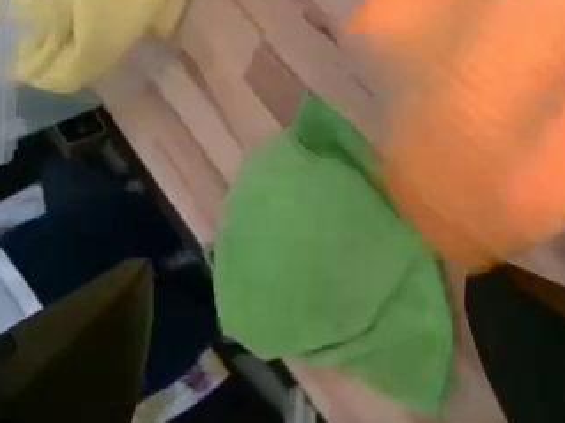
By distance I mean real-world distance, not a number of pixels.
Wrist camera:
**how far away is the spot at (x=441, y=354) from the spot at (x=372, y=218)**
9.6 cm

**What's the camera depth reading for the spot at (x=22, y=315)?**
97.7 cm

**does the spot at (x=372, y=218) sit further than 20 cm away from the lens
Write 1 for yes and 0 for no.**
1

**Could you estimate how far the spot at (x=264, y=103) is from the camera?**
40.5 cm

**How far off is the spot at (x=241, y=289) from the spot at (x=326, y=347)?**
8.4 cm

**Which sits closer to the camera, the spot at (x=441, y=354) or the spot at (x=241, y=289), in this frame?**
The spot at (x=441, y=354)

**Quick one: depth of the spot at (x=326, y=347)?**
42.1 cm

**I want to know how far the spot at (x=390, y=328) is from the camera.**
37.5 cm

